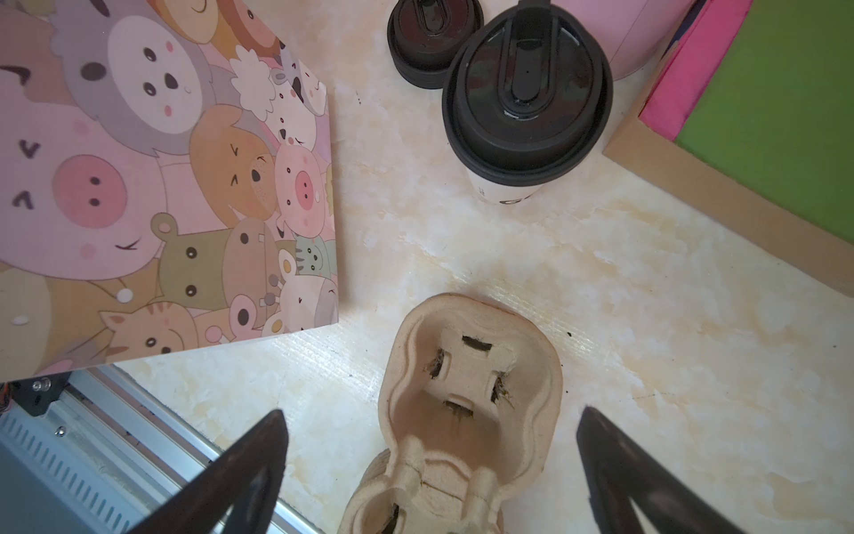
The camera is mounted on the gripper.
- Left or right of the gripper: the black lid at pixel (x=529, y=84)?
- That's right.
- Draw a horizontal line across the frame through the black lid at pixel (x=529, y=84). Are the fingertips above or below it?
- In the frame, the fingertips are below the black lid at pixel (x=529, y=84).
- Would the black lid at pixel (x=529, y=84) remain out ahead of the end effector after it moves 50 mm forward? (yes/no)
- yes
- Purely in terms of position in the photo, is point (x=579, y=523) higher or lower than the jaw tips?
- Point (x=579, y=523) is lower in the photo.
